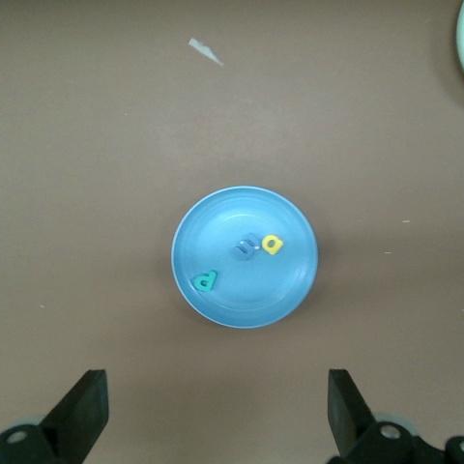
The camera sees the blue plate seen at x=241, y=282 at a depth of 53.3 centimetres.
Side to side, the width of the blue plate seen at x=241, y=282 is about 19.9 centimetres.
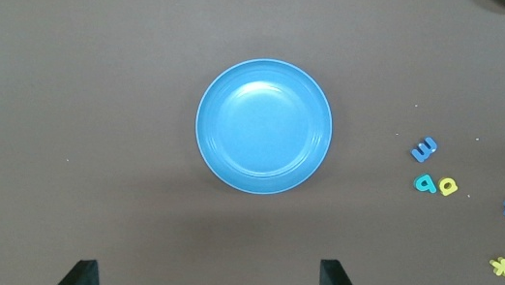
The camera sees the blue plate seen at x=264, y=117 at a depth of 56.0 centimetres.
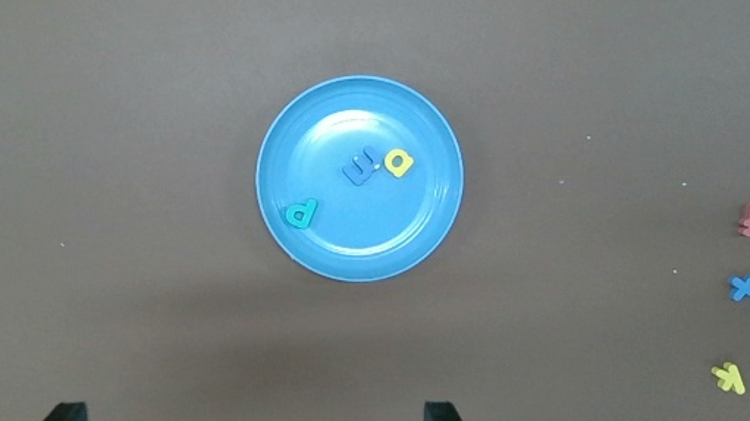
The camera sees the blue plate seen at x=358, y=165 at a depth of 55.6 centimetres.
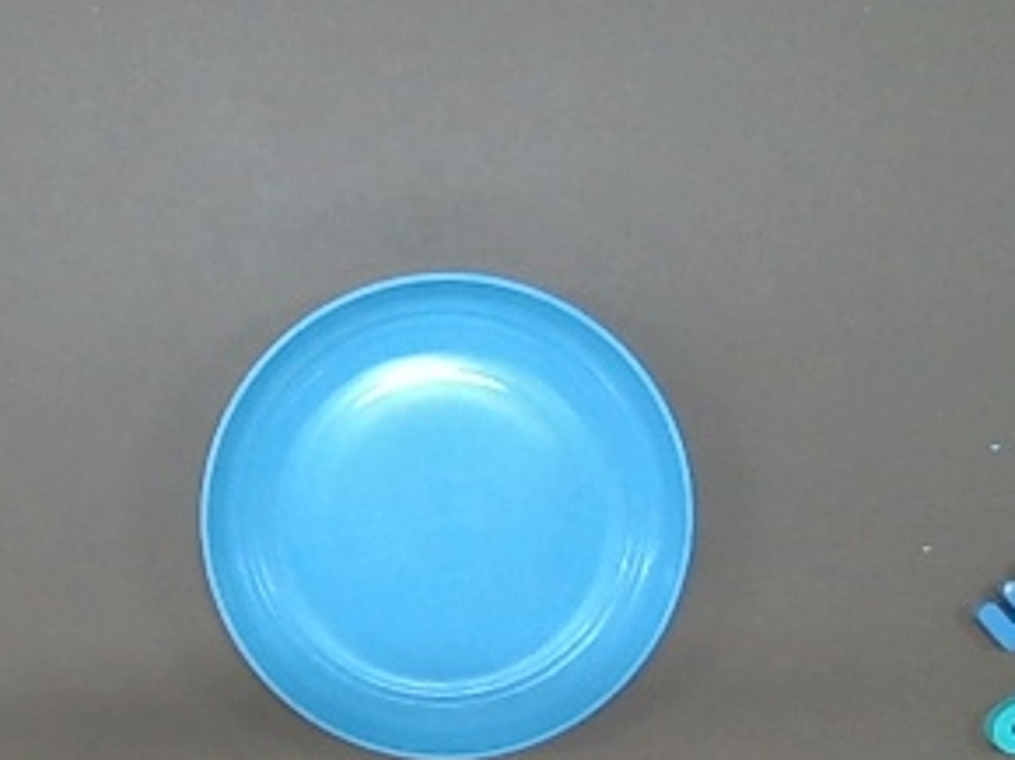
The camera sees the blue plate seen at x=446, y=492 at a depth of 56.2 centimetres.
